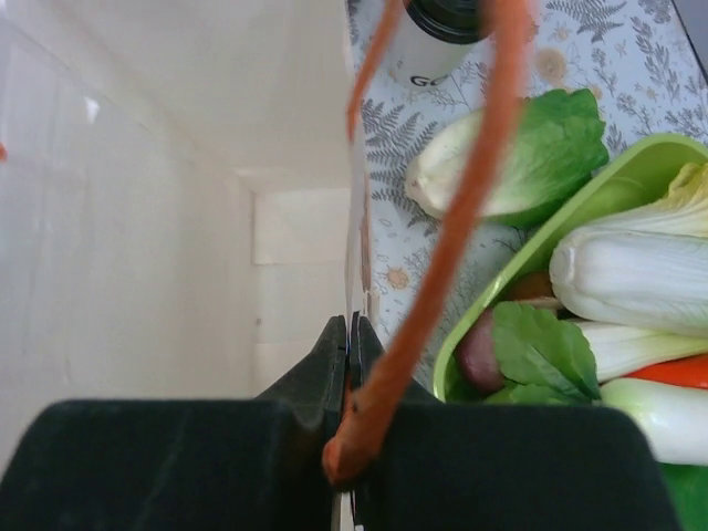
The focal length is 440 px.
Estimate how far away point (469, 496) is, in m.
0.030
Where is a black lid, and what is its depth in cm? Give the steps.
Location: (454, 21)
Endpoints: (416, 22), (481, 22)
Apparent span = 481 - 416 = 65 px
Real span ≈ 4.9 cm
Distance from the camera = focal length × real span / apparent span = 440 × 4.9 / 65 = 33.2 cm
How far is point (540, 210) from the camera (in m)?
0.387
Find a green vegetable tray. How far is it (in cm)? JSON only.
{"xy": [639, 174], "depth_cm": 43.1}
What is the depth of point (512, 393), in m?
0.300
